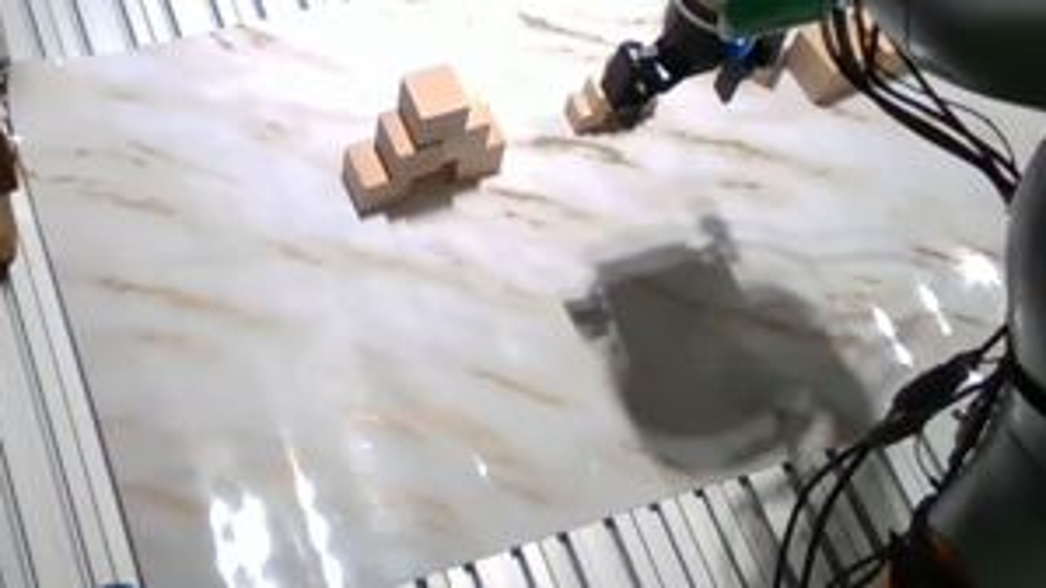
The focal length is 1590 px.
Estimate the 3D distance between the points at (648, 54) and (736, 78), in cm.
11.3
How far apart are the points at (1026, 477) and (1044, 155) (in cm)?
21.3
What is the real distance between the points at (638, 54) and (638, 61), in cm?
0.7
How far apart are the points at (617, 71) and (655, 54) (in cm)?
3.3
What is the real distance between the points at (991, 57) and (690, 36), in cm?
37.9
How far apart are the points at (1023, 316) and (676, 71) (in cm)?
50.8
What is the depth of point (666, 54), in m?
1.237
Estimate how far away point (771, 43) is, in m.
1.274
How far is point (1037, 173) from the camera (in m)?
0.747
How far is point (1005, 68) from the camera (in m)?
0.847
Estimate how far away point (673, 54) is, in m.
1.237
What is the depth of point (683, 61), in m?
1.251
